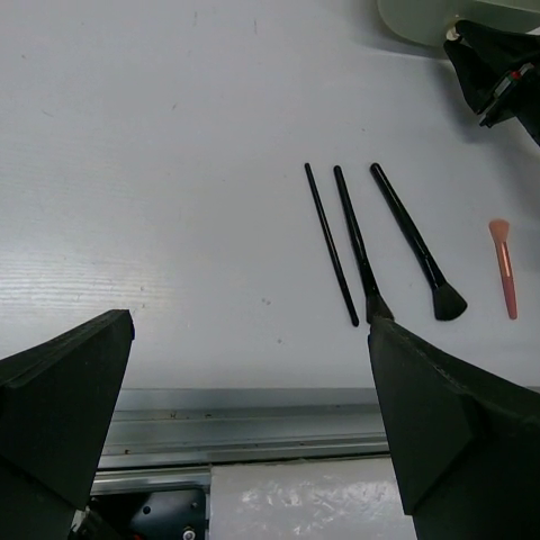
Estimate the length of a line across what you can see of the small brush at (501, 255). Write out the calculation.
True size ≈ 10.9 cm
Edges: (498, 219), (507, 312)
Size in pixels = √((507 - 498)² + (312 - 219)²) = 93 px
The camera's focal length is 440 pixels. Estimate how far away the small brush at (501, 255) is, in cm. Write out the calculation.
Depth = focal length × true size / size in pixels = 440 × 10.9 / 93 = 51.6 cm
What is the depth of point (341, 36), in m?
0.496
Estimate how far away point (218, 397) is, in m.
0.414
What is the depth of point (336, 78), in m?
0.487
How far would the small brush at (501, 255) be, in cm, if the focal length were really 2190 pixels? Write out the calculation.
Depth = focal length × true size / size in pixels = 2190 × 10.9 / 93 = 256.7 cm
